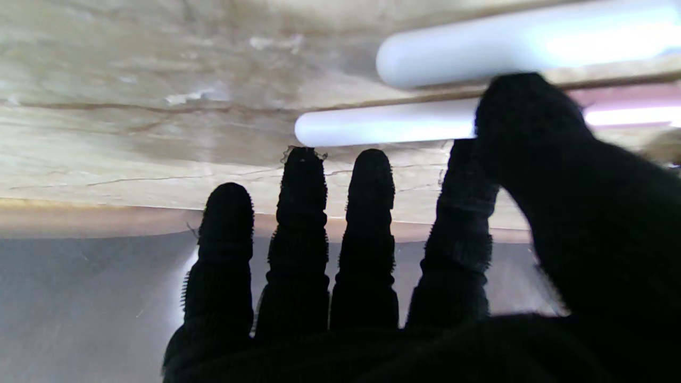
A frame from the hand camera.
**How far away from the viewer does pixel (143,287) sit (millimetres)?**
304 millimetres.

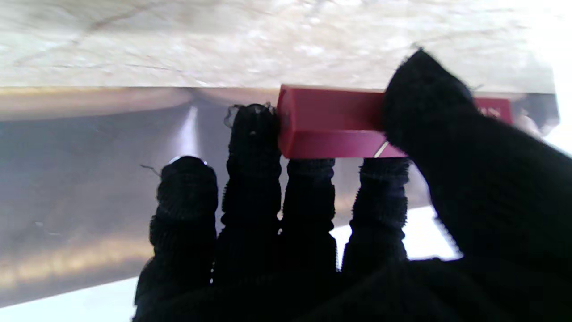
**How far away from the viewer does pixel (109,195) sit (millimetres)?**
283 millimetres.

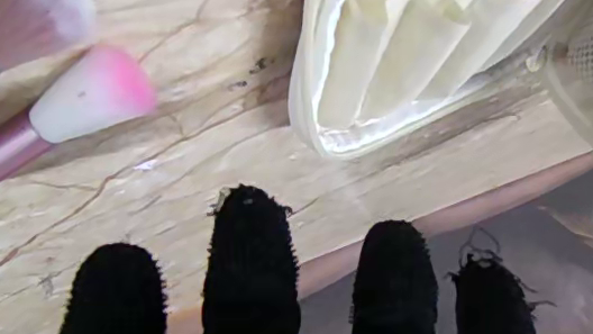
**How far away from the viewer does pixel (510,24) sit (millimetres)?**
235 millimetres.

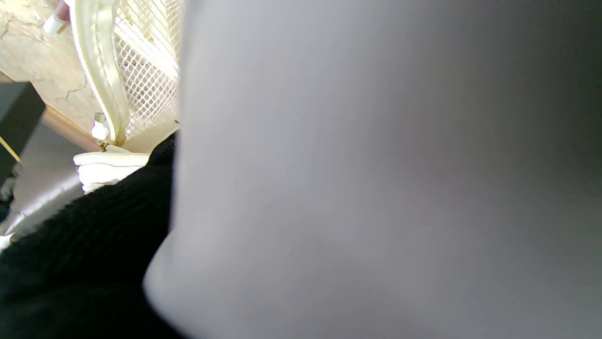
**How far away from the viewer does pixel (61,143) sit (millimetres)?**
518 millimetres.

